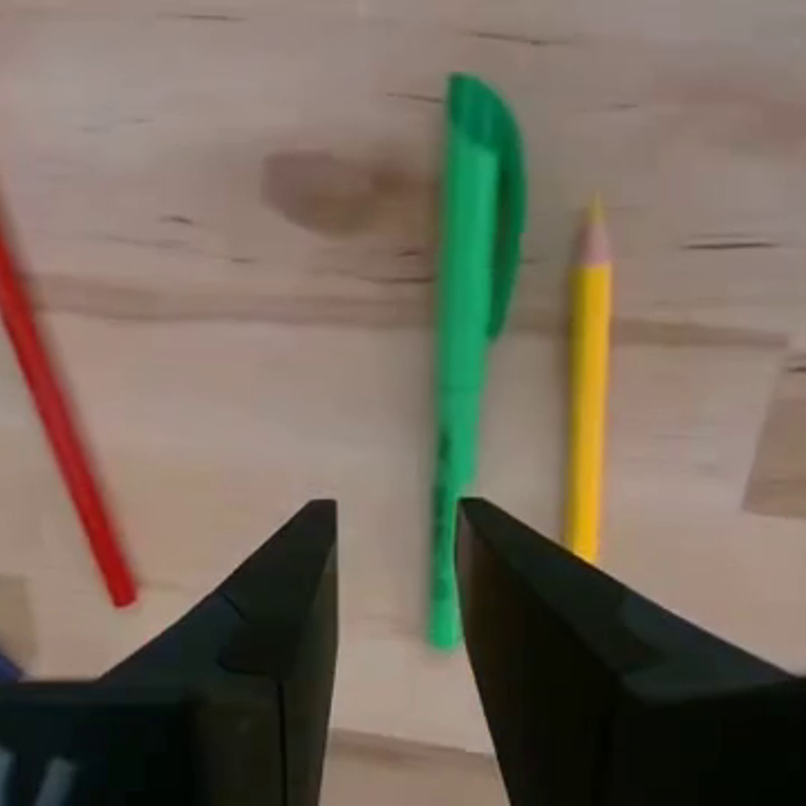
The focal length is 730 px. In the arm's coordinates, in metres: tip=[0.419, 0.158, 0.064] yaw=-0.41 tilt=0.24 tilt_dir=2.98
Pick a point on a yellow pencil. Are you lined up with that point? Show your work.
Yellow pencil: at (594, 272)
Spot straight below the gripper: (446, 383)
Error right in the image ~ 0.028 m
Error up in the image ~ 0.025 m
Image right, in the arm's axes = (cos(yaw), sin(yaw)) = (cos(-0.41), sin(-0.41)) = (0.917, -0.399)
Image up, in the arm's axes = (-sin(yaw), cos(yaw)) = (0.399, 0.917)
Move = error right * image right + error up * image up = 0.028 * (0.917, -0.399) + 0.025 * (0.399, 0.917) = (0.036, 0.012) m
New position = tip + move = (0.419, 0.158) + (0.036, 0.012) = (0.455, 0.170) m
Distance to move = sqrt(0.036**2 + 0.012**2) = 0.038 m
Lined up (within 0.02 m)? 0.038 >= 0.02, so no
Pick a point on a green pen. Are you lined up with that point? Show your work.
Green pen: at (484, 182)
Spot straight below the gripper: (446, 383)
Error right in the image ~ 0.005 m
Error up in the image ~ 0.044 m
Image right, in the arm's axes = (cos(yaw), sin(yaw)) = (cos(-0.41), sin(-0.41)) = (0.917, -0.399)
Image up, in the arm's axes = (-sin(yaw), cos(yaw)) = (0.399, 0.917)
Move = error right * image right + error up * image up = 0.005 * (0.917, -0.399) + 0.044 * (0.399, 0.917) = (0.022, 0.038) m
New position = tip + move = (0.419, 0.158) + (0.022, 0.038) = (0.441, 0.196) m
Distance to move = sqrt(0.022**2 + 0.038**2) = 0.044 m
Lined up (within 0.02 m)? 0.044 >= 0.02, so no
